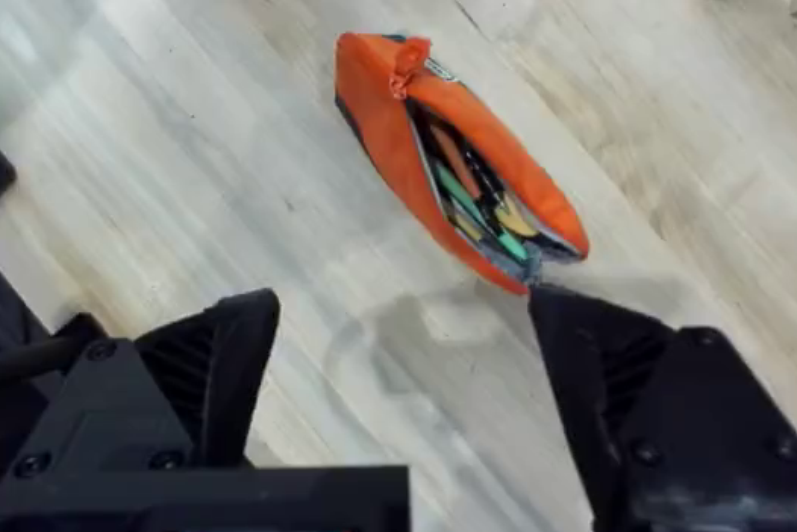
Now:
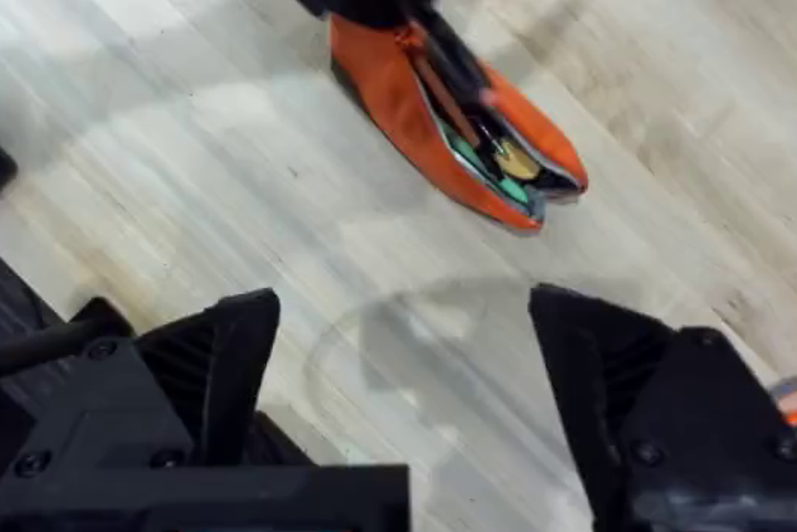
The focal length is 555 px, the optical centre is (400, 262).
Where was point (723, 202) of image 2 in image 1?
[737, 277]
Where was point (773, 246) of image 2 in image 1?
[788, 329]
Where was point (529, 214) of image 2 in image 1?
[524, 277]
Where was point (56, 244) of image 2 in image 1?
[48, 256]
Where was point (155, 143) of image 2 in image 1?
[153, 163]
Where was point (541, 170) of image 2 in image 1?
[540, 234]
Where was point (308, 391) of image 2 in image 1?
[284, 430]
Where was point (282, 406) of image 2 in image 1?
[257, 443]
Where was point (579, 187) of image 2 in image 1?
[579, 255]
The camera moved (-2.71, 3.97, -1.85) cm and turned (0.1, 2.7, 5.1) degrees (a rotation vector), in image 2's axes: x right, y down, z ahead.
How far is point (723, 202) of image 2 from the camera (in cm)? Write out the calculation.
Same point in image 1: (737, 277)
Lens distortion: small
With the camera's turn undone = (737, 277) rotated by (-0.1, -2.7, -5.1) degrees = (702, 249)
Shift in y = 249 - 202 = 47 px
Pixels from centre = 249 - 262 = -13 px
Depth = (focal length * move down - pixels from centre * move ahead) / shift = (555 * 3.97 - (-13) * (-1.85)) / 47 = (2203.35 - 24.05) / 47 = 2179.3 / 47 = 46.4 cm
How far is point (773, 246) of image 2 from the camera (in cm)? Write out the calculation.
Same point in image 1: (788, 329)
Lens distortion: small
With the camera's turn undone = (788, 329) rotated by (-0.1, -2.7, -5.1) degrees = (755, 295)
Shift in y = 295 - 246 = 49 px
Pixels from centre = 295 - 262 = 33 px
Depth = (focal length * move down - pixels from centre * move ahead) / shift = (555 * 3.97 - 33 * (-1.85)) / 49 = (2203.35 - (-61.05)) / 49 = 2264.4 / 49 = 46.2 cm
